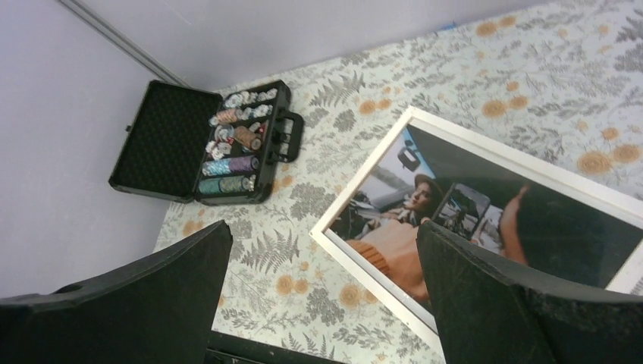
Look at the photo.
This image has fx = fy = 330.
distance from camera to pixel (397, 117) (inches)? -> It's about 27.5in away.
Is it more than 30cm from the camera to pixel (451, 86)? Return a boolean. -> true
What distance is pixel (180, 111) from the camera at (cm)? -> It's roughly 92.1cm from the lens.
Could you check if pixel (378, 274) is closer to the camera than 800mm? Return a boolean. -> true
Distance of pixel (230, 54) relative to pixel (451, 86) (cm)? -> Just about 60.4cm.
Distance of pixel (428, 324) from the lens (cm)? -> About 51.3cm from the camera.
